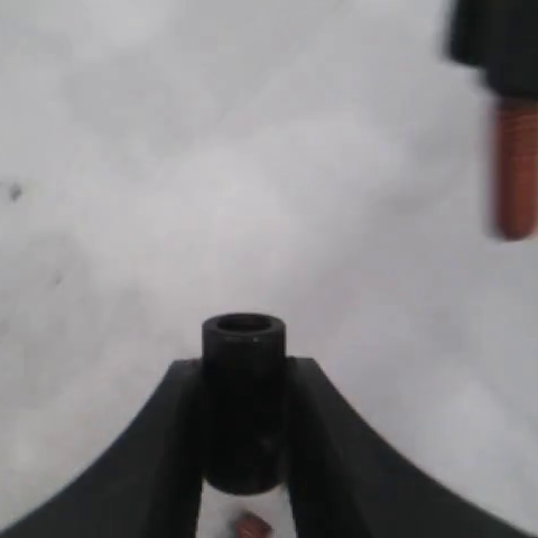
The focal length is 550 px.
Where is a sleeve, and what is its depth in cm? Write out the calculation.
Location: (246, 417)
Endpoints: (244, 313), (244, 494)
Apparent size = 494 - 313 = 181 px
True size: about 3.7 cm
Depth = focal length * true size / apparent size = 550 * 3.7 / 181 = 11.2 cm
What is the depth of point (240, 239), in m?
0.339
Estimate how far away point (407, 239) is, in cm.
39.8
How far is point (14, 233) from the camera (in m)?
0.280
